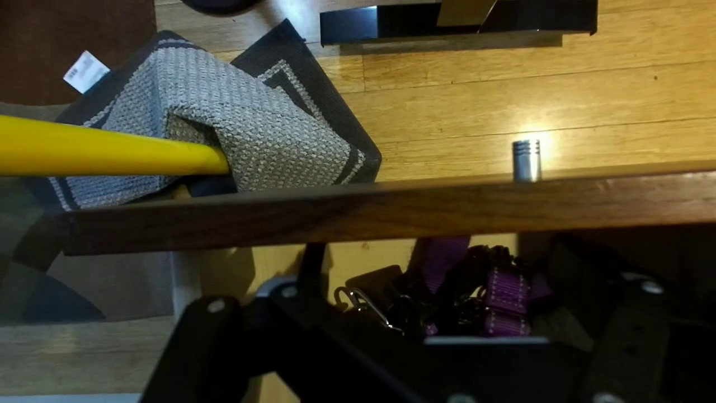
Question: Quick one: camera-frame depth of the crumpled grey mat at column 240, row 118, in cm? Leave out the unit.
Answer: 90.4

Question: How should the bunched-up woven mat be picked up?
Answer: It would be advisable to grip a free fold or edge of the fabric firmly and lift slowly, so that it does not catch on nearby objects.

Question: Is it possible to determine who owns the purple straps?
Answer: No, the photo gives no indication of who owns the purple straps, so I cannot tell.

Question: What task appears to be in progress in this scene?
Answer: The task is not certain, but the gripper appears to be positioned over a wooden edge, above some dark and purple straps.

